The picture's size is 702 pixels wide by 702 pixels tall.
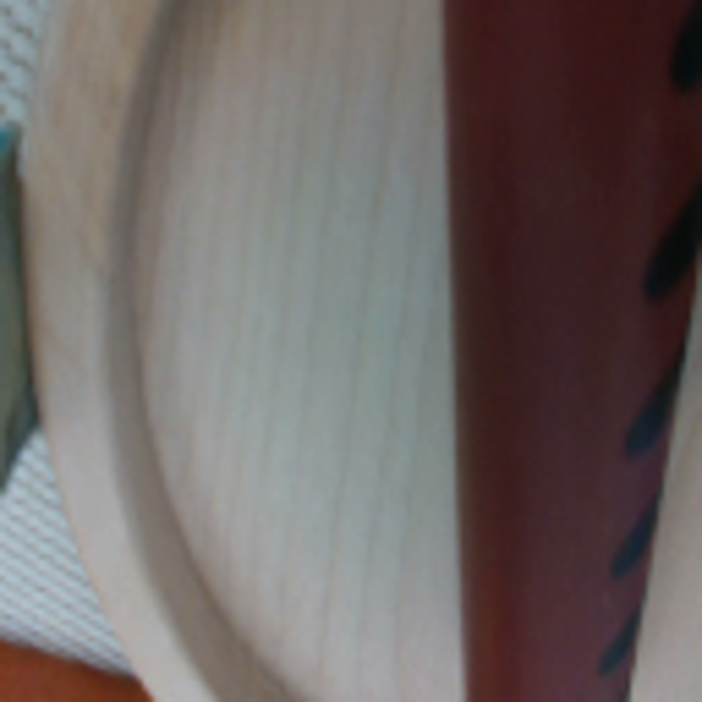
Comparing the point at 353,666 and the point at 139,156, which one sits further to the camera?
the point at 353,666

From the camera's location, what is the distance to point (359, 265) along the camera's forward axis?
6.8 centimetres

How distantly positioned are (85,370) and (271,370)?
1.9 cm

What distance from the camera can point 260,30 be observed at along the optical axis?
6.0 cm

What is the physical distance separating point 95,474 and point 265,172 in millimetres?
30

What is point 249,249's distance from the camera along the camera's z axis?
6.7cm

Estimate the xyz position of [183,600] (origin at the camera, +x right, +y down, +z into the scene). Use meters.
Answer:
(-0.020, 0.021, 0.079)

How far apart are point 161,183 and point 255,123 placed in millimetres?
10

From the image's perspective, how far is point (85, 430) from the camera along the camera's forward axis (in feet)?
0.22

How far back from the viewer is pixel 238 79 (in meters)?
0.06

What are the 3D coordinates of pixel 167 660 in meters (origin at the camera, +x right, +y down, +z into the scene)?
(-0.021, 0.027, 0.079)

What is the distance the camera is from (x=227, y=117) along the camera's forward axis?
2.47 inches

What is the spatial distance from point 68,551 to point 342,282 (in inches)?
1.85

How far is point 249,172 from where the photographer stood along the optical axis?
0.212 feet

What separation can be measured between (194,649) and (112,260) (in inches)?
1.48

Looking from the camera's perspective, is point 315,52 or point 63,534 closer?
point 315,52

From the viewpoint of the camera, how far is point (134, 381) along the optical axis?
7.1 cm

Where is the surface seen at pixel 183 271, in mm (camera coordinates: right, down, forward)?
(-17, -7, 68)

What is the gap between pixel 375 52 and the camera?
2.41 inches

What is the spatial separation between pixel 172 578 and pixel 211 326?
0.02m

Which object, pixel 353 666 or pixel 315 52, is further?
pixel 353 666
